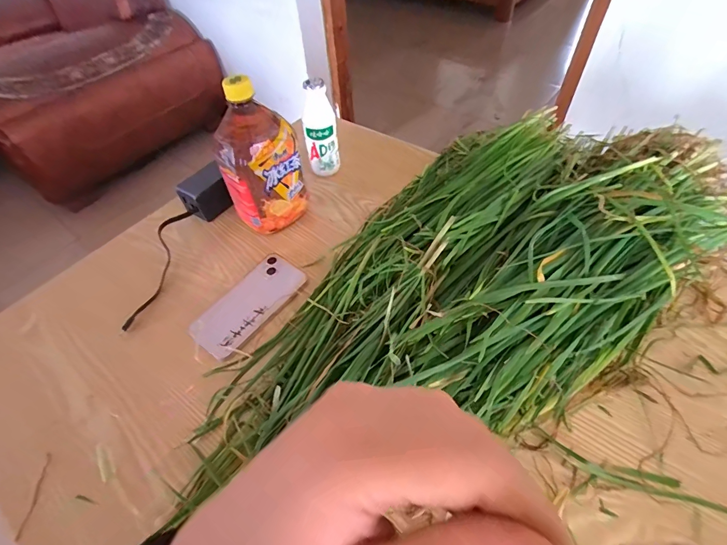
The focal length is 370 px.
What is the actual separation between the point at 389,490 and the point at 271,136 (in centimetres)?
43.0

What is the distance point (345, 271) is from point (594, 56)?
2.741 feet

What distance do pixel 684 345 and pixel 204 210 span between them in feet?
2.066

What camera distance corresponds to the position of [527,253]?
367 mm

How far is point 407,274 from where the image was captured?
0.403 metres

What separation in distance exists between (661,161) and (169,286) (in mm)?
636

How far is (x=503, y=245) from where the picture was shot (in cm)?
41.4

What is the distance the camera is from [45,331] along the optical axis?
500 millimetres

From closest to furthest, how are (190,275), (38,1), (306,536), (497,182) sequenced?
(306,536) < (497,182) < (190,275) < (38,1)

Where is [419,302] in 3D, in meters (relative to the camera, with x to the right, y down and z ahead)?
(0.060, 0.032, 0.397)

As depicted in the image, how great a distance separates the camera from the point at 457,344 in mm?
366

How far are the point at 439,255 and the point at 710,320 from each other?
12.49 inches

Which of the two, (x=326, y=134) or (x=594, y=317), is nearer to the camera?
(x=594, y=317)

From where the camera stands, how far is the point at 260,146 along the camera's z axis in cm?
43.7

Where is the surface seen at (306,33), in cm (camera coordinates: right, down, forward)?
(-21.2, -89.0, 138.4)

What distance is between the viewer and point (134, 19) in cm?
174.1

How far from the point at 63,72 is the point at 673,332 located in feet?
7.589

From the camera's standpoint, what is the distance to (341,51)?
146.0 centimetres

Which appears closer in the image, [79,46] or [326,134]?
[326,134]

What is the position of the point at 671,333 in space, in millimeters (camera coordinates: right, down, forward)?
(340, 67, 410)

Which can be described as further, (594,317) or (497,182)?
(497,182)

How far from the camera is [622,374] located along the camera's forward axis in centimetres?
38.3

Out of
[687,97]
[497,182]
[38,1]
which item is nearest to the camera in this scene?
[497,182]
